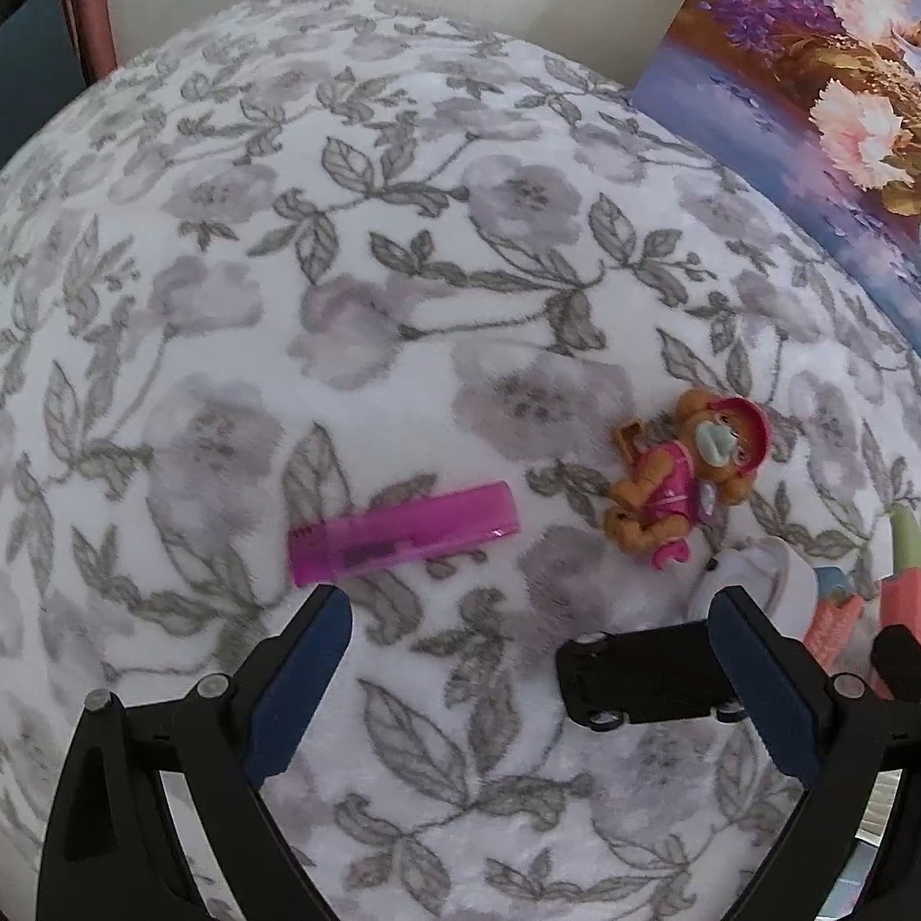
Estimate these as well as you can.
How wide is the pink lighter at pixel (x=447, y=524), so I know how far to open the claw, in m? Maybe 0.019 m.
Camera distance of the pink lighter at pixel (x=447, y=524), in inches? Close to 6.0 in.
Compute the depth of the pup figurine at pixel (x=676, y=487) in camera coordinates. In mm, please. It's about 162 mm away.
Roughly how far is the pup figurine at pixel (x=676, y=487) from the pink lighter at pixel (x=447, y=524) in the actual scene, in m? About 0.083 m.
